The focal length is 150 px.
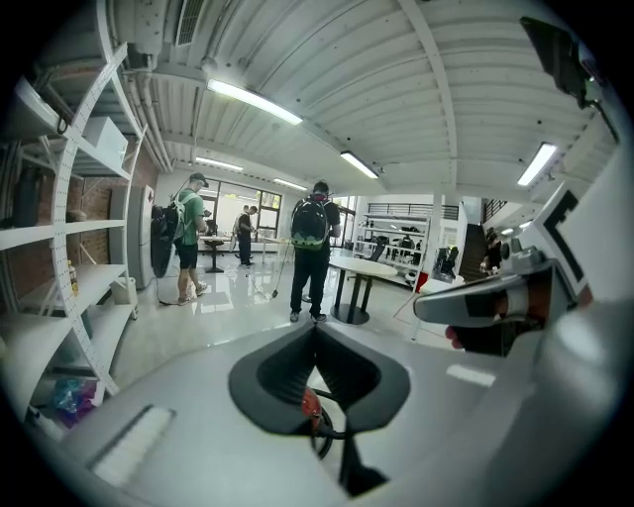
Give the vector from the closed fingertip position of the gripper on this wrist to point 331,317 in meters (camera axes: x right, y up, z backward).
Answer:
(0.198, -0.720, -1.669)

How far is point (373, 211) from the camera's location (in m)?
5.595

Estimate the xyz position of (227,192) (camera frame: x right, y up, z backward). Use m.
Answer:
(-2.915, 2.109, -4.359)

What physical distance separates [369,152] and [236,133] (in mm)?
2543

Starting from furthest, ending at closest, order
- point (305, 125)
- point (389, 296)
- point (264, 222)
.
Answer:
point (264, 222) → point (389, 296) → point (305, 125)

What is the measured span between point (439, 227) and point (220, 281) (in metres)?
4.823

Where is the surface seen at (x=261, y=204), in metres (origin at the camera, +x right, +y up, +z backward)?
(-1.901, 1.813, -4.962)

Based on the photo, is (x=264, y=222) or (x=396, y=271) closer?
(x=396, y=271)

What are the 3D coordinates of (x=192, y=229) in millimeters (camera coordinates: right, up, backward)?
(-1329, 288, -1352)

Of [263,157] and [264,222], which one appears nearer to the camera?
[263,157]

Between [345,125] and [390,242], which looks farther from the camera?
[390,242]

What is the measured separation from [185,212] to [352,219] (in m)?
4.971

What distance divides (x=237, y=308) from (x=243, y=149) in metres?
3.269

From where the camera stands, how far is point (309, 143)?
8.019 ft

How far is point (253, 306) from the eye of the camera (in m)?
1.777

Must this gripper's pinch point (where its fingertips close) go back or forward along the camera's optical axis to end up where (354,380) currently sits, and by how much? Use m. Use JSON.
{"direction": "back", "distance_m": 0.046}

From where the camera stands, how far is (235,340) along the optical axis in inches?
42.72

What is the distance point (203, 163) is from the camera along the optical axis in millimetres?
3386

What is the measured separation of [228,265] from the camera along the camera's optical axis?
3286mm

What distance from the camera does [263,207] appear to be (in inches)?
198.96

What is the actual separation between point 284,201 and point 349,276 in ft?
11.750

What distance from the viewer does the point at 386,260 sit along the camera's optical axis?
3.610m

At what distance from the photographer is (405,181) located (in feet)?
11.083

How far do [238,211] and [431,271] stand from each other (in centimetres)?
601.2

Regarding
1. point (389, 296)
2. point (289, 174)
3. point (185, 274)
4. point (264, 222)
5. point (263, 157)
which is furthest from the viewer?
point (264, 222)

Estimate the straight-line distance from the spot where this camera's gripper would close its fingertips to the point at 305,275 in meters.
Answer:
1.483

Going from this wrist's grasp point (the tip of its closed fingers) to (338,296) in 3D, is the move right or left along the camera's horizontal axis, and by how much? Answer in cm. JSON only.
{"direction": "right", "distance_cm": 32.1}
